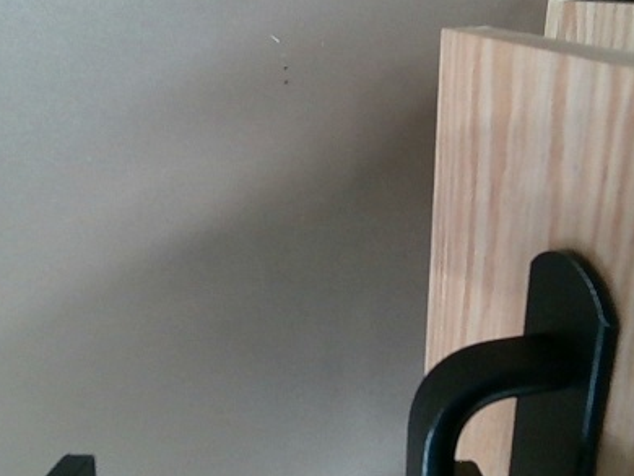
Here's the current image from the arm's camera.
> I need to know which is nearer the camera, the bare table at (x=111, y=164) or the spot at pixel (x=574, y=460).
spot at pixel (x=574, y=460)
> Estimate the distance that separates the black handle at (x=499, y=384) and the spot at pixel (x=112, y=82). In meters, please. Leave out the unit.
0.26
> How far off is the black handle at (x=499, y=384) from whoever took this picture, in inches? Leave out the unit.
6
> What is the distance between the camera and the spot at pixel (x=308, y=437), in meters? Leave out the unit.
0.43
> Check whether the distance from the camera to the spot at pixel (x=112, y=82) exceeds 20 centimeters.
yep
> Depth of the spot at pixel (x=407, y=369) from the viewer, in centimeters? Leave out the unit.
43
